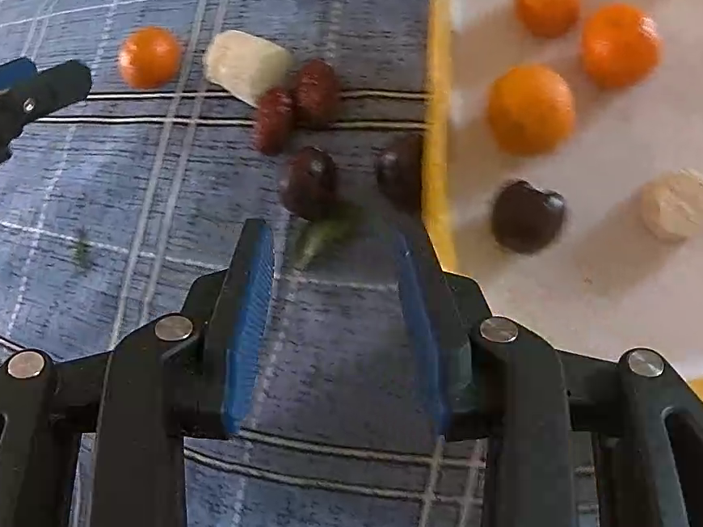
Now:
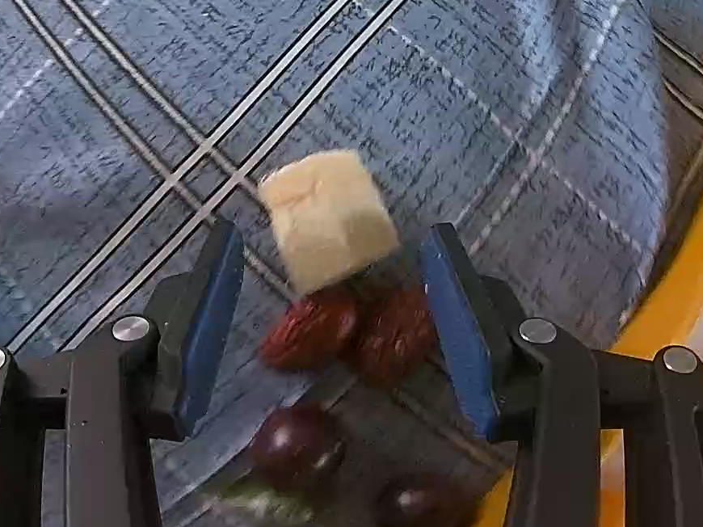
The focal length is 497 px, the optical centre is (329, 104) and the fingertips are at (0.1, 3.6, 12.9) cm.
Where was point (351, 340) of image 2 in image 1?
[292, 105]
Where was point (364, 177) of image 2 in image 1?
[250, 33]
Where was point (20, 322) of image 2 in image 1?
[125, 261]
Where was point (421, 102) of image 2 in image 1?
[266, 4]
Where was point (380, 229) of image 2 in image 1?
[280, 53]
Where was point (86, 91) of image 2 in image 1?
[101, 122]
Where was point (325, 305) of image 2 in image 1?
[267, 96]
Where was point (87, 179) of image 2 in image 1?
[123, 154]
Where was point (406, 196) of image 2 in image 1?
[285, 43]
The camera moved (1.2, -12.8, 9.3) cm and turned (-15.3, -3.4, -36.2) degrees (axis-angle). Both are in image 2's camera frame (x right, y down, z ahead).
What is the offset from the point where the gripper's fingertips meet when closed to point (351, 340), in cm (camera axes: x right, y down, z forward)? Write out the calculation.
Match in image 1: (292, 105)
Lens distortion: large, but it mostly cancels out here
Without the rotation = (292, 105) rotated by (15.3, 3.4, 36.2) degrees = (368, -36)
Parallax in y = -36 - 340 = -376 px
Pixels from centre = -36 - 104 = -140 px
Depth = (focal length * move down - pixels from centre * move ahead) / parallax = (497 * (-12.8) - (-140) * 9.3) / (-376) = (-6361.6 - (-1302)) / (-376) = -5059.6 / (-376) = 13.5 cm
Right of the camera ~ 0.7 cm
Down from the camera ~ 7.0 cm
From the fingertips = (right, down, depth) - fingertips = (0.7, 7.0, 13.5) - (0.1, 3.6, 12.9) = (0.6, 3.4, 0.6) cm
Is that point where the fingertips would close? no
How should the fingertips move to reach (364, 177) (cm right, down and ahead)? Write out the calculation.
Match in image 1: (250, 33)
Lens distortion: small
Without the rotation = (250, 33) rotated by (15.3, 3.4, 36.2) degrees = (377, -129)
Parallax in y = -129 - 177 = -306 px
Pixels from centre = -129 - 104 = -233 px
Depth = (focal length * move down - pixels from centre * move ahead) / parallax = (497 * (-12.8) - (-233) * 9.3) / (-306) = (-6361.6 - (-2166.9)) / (-306) = -4194.7 / (-306) = 13.7 cm
Right of the camera = (x - centre x) * depth / focal length = (364 - 329) * 13.7 / 497 = 1.0 cm
Down from the camera = (y - centre y) * depth / focal length = (177 - 104) * 13.7 / 497 = 2.0 cm
From the fingertips = (right, down, depth) - fingertips = (1.0, 2.0, 13.7) - (0.1, 3.6, 12.9) = (0.9, -1.6, 0.8) cm
Is that point where the fingertips would close? maybe
